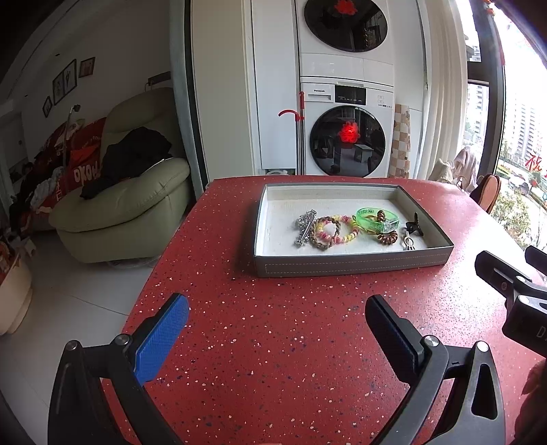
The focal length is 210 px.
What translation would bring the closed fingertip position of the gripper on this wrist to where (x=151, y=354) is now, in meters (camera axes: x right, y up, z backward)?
(-0.050, -0.014, 0.066)

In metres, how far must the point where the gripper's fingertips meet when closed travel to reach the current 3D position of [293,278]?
0.132

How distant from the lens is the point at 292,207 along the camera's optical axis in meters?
0.396

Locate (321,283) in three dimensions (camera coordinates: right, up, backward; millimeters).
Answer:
(56, -61, -249)

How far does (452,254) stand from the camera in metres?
0.264

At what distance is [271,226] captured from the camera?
1.151 ft

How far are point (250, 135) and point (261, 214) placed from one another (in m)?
0.766

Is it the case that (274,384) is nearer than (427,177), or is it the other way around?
(274,384)

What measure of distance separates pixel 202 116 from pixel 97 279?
1.183 m

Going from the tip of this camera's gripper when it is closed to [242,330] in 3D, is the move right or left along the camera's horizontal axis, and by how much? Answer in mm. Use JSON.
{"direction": "left", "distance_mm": 35}

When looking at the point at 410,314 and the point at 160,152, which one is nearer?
the point at 410,314

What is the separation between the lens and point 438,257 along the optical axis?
0.781ft

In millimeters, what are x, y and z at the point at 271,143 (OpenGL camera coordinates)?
(-26, 577, -1256)

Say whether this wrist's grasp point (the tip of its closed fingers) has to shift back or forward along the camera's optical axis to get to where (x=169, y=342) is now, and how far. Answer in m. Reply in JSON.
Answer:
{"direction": "back", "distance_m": 0.049}

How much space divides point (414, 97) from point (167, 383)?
182.0 cm

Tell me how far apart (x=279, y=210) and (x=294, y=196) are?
0.052m

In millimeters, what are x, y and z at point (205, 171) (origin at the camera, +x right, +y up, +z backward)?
(-381, 340, -1075)

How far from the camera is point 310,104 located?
1.056m

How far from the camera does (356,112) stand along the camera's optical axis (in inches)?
41.42

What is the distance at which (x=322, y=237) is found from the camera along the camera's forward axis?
0.311 meters

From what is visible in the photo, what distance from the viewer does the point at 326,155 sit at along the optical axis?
4.068 feet

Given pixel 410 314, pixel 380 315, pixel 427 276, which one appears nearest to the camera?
pixel 380 315

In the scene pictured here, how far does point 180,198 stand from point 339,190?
868mm

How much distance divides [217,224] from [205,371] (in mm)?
262

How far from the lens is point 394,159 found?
4.091ft

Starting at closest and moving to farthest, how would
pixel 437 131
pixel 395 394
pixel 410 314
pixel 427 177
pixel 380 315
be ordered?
pixel 380 315, pixel 395 394, pixel 410 314, pixel 437 131, pixel 427 177

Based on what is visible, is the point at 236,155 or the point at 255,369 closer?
the point at 255,369
